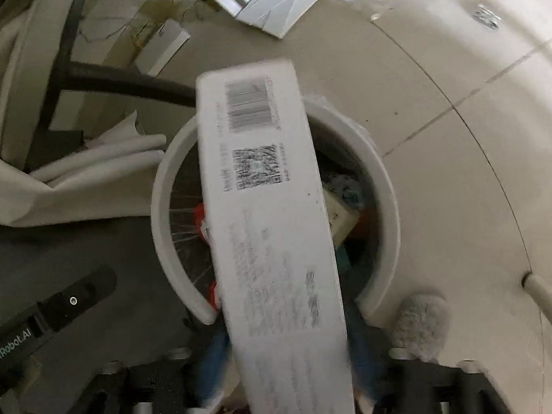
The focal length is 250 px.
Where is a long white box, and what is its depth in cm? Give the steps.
Location: (275, 226)
Opposite edges: (216, 278), (334, 259)
Size in the image = √((334 − 216)² + (278 − 259)²) = 120 px
True size ≈ 4.3 cm
Depth = focal length × true size / size in the image = 250 × 4.3 / 120 = 9.0 cm
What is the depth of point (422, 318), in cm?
39.8
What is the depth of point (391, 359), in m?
0.073
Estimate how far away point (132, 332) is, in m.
0.353
